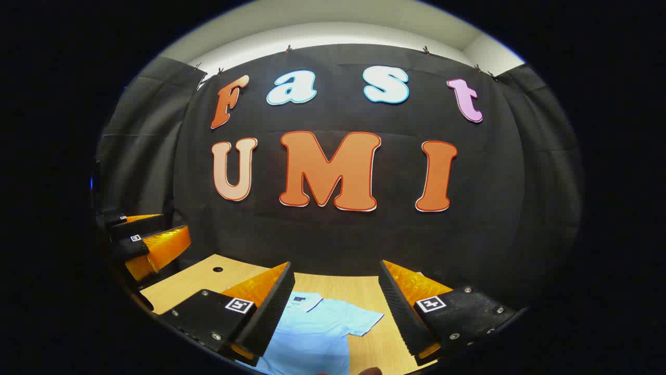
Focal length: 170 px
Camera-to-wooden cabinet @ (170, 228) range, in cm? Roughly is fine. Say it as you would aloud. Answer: Can't see any wooden cabinet
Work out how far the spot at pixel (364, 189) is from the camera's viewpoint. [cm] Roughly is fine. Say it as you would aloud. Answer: Fifty-seven centimetres
